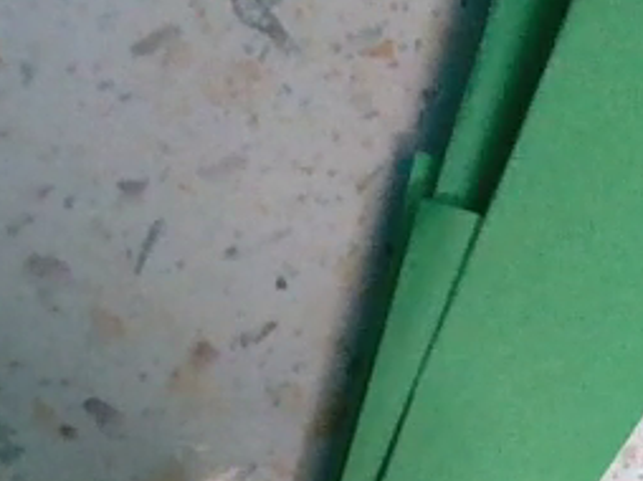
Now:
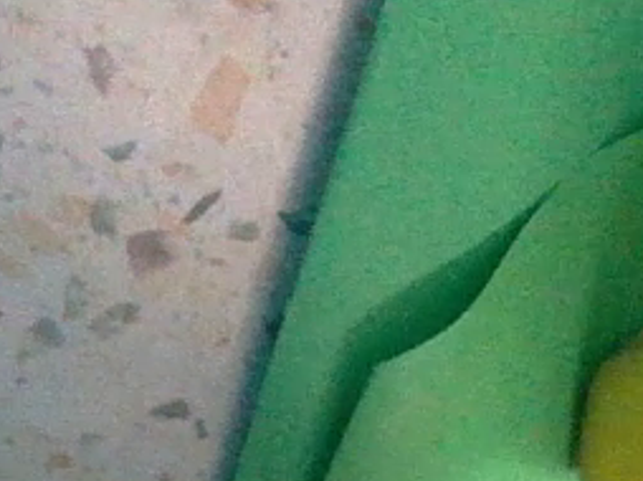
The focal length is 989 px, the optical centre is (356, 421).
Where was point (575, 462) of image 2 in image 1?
moved
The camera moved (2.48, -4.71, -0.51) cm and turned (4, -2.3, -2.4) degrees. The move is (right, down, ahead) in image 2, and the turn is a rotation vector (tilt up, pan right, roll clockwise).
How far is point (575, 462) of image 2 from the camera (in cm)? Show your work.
Same point in image 1: it moved, so can't triangulate
Depth by eye ≈ 9.5 cm
